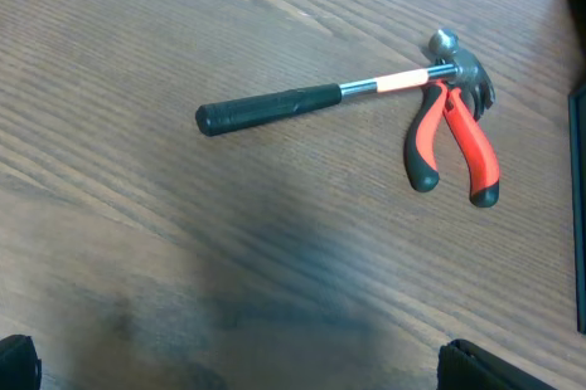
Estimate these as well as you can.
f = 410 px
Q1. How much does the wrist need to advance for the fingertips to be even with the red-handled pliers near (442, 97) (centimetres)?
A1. Approx. 18.1 centimetres.

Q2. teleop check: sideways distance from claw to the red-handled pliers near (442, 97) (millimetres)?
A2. Estimate: 122 millimetres right.

